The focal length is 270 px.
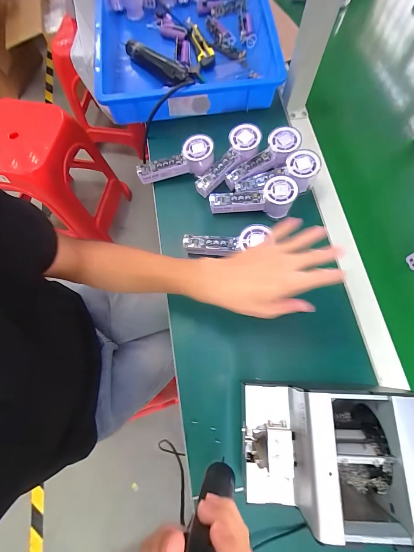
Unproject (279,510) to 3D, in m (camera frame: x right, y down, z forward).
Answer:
(0.099, 0.316, 0.361)

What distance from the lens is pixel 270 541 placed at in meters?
0.35

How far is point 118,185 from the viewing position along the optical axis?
1.38 meters

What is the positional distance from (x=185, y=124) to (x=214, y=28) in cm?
27.2

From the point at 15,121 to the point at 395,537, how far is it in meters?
1.51

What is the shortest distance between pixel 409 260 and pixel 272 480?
0.41 meters

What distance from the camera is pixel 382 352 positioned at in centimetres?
39.0

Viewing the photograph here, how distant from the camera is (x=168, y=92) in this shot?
1.715 ft

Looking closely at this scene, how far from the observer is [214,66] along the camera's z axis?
0.62 m

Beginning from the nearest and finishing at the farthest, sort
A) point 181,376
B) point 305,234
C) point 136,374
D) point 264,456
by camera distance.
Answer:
point 264,456 → point 305,234 → point 181,376 → point 136,374

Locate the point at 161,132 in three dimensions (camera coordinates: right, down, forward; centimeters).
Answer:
(-10.1, -32.0, 59.6)

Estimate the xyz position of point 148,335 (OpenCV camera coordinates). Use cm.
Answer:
(-12.8, 13.1, 58.8)

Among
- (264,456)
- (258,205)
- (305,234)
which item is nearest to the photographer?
(264,456)

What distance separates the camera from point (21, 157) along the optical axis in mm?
1092

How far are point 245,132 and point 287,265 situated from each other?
0.31m

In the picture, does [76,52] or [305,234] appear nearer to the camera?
[305,234]

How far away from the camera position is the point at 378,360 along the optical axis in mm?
376

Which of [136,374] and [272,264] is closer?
[272,264]

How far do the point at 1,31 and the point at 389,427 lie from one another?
2.37 metres

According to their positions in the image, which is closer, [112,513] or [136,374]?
[136,374]

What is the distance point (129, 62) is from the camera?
661mm

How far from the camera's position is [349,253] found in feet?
1.18

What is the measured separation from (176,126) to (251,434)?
0.61m
